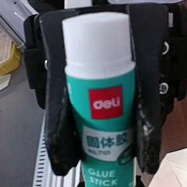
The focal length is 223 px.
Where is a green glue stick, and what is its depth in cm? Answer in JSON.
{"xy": [100, 113], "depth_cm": 5.7}
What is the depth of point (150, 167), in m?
0.054
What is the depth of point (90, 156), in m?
0.064
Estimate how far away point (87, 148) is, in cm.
6.3
